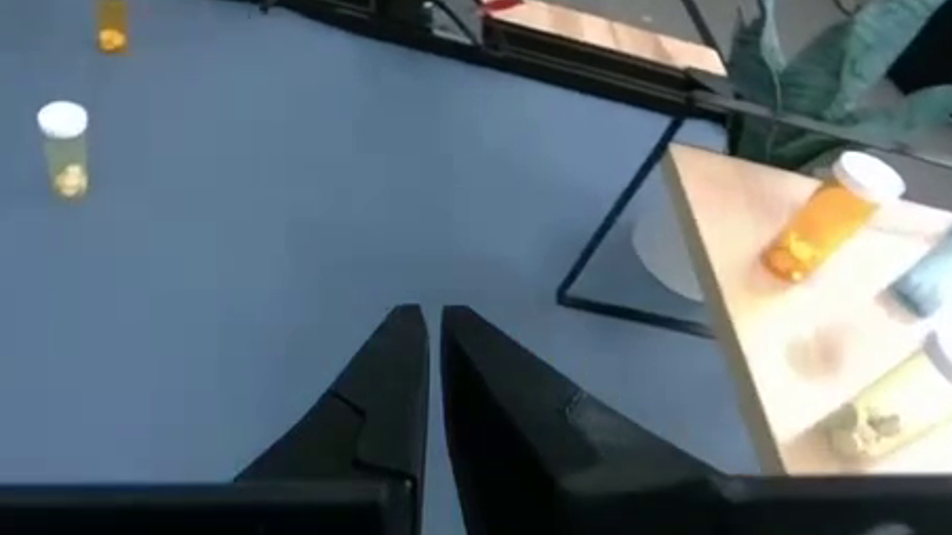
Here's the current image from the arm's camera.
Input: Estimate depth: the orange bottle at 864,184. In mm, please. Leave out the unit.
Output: 286
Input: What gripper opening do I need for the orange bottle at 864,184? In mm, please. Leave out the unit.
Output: 23
